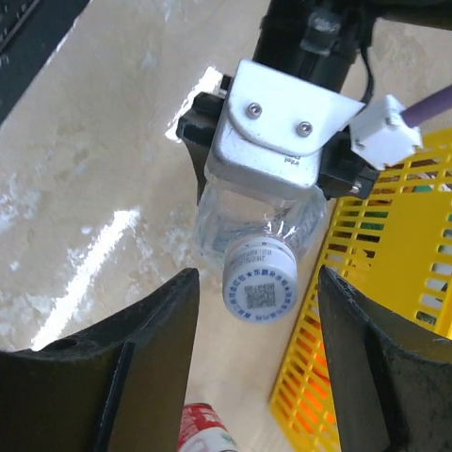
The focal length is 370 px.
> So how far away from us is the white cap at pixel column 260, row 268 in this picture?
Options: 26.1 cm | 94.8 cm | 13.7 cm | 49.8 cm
13.7 cm
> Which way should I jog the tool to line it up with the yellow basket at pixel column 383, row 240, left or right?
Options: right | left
right
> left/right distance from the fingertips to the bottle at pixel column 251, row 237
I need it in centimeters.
left 0.2 cm
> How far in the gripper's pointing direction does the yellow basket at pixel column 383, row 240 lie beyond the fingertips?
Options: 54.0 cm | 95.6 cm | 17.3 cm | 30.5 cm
17.3 cm
